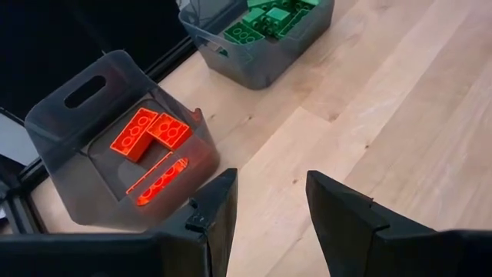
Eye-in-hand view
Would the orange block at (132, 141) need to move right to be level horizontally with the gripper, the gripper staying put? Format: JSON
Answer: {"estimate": true}
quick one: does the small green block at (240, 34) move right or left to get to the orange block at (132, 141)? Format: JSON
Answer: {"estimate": "left"}
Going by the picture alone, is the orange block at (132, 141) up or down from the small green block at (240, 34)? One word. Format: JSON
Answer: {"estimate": "down"}
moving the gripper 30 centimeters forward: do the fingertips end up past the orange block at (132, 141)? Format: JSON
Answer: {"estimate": true}
